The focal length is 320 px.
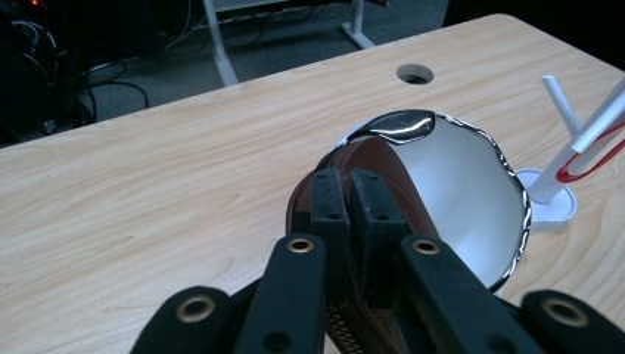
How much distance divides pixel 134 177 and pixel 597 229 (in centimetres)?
43.4

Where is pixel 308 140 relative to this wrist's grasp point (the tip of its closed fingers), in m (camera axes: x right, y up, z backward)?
(-0.014, 0.048, -0.240)

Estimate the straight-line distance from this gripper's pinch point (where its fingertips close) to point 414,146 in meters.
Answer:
0.104

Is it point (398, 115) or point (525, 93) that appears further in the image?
point (525, 93)

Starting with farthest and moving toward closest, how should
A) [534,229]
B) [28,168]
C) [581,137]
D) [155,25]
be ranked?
[155,25] > [28,168] > [534,229] > [581,137]

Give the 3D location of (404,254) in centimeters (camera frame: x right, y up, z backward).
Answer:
(2.0, -1.7, -6.9)

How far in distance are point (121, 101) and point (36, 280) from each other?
147.8 cm

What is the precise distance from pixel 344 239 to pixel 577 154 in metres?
0.214

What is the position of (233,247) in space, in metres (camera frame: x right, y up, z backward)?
(-0.067, -0.059, -0.272)

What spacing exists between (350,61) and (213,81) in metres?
1.301

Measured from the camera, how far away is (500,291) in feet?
0.792

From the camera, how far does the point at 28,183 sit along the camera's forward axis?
319 millimetres

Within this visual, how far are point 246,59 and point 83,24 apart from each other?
2.499ft

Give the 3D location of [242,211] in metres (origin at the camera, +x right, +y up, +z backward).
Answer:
(-0.065, -0.032, -0.295)

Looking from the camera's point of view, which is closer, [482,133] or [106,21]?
[482,133]

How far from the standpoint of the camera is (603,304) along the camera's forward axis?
0.781ft

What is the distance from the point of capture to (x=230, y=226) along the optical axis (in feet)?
0.936

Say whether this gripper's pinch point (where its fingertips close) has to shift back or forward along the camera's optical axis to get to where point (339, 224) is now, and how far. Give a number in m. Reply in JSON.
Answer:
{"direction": "back", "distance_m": 0.035}

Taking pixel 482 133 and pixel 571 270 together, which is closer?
pixel 482 133

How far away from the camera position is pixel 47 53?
4.433ft

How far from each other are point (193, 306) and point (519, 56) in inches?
21.61

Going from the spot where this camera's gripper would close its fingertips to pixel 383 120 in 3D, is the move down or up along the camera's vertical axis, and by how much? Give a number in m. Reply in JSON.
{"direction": "up", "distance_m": 0.042}

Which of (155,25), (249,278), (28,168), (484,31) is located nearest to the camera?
(249,278)

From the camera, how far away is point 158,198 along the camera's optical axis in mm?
306

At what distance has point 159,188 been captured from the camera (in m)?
0.314

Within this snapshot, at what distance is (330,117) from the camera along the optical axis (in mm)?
379

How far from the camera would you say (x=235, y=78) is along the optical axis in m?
1.571
